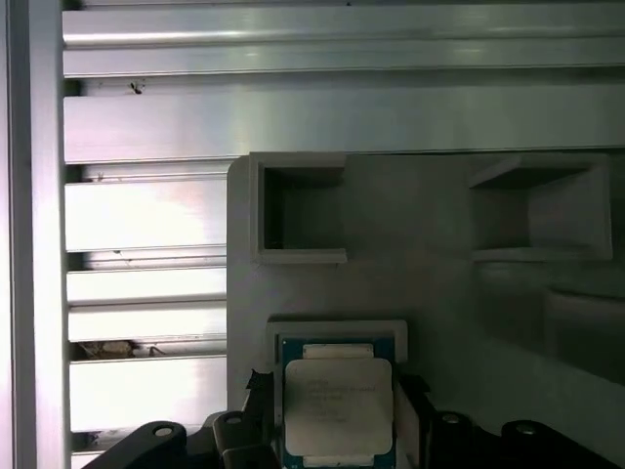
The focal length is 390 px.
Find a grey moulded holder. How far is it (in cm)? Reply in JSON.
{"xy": [296, 220], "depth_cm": 17.1}
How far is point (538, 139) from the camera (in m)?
0.180
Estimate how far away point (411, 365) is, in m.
0.169
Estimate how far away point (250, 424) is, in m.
0.111
